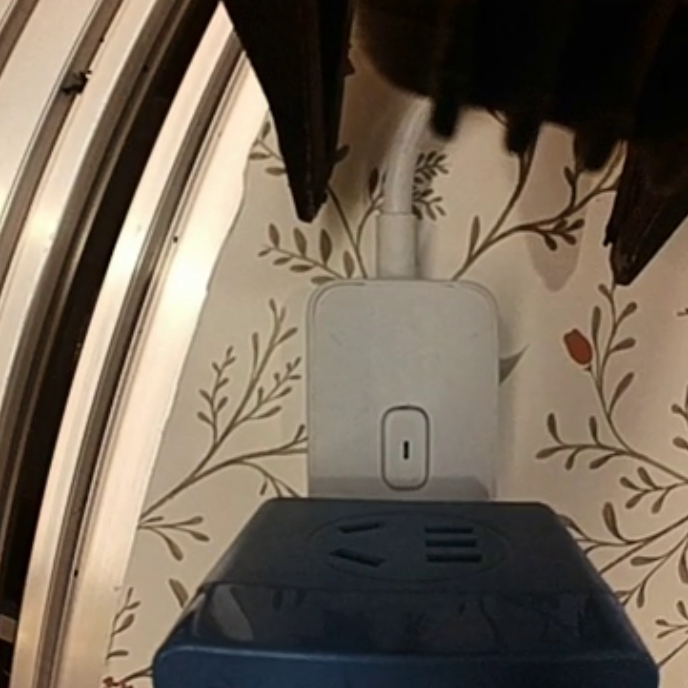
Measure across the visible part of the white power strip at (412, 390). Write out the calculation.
Real span ~ 4.2 cm
Edge pixels: (307, 390), (496, 390)
Apparent span = 496 - 307 = 189 px
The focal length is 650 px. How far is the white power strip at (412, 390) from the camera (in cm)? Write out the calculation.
Depth = focal length * real span / apparent span = 650 * 4.2 / 189 = 14.4 cm
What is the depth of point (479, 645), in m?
0.069
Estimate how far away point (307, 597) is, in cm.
7.9
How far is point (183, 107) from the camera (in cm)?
16.9
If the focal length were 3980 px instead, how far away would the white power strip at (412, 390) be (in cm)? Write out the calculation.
Depth = focal length * real span / apparent span = 3980 * 4.2 / 189 = 88.4 cm
